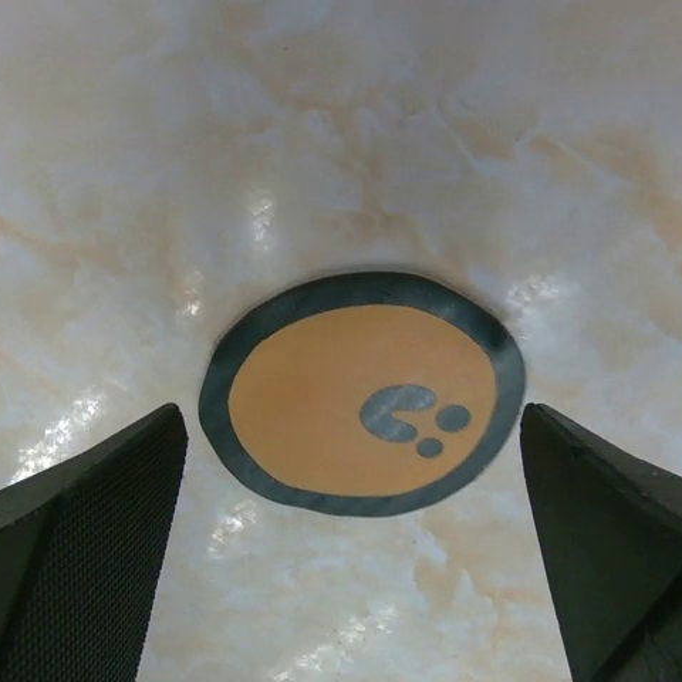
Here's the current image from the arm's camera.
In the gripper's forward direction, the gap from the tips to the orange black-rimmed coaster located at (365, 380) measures 0.02 m.
